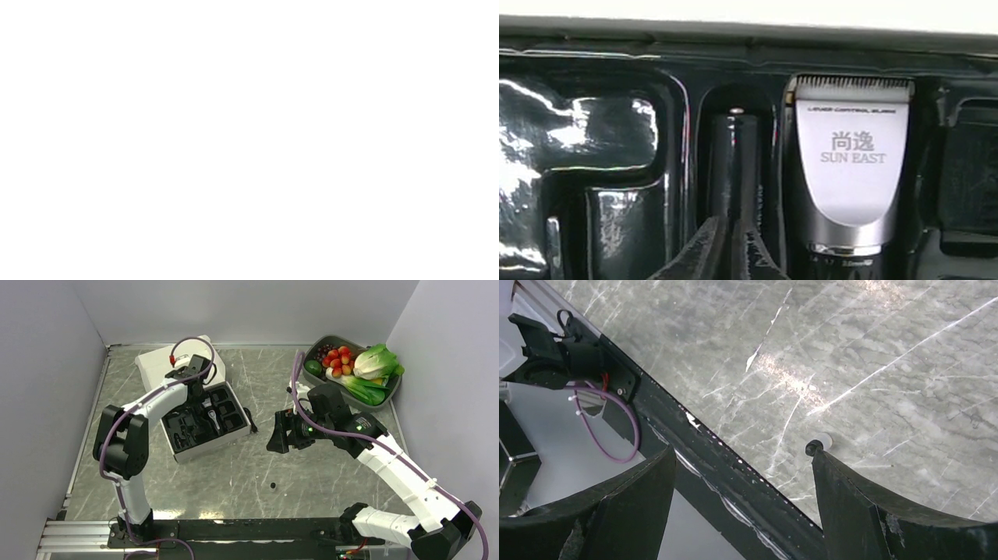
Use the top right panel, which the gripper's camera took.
1. Is the tray near (509, 56) less than 100 millimeters from where the fingers end?
yes
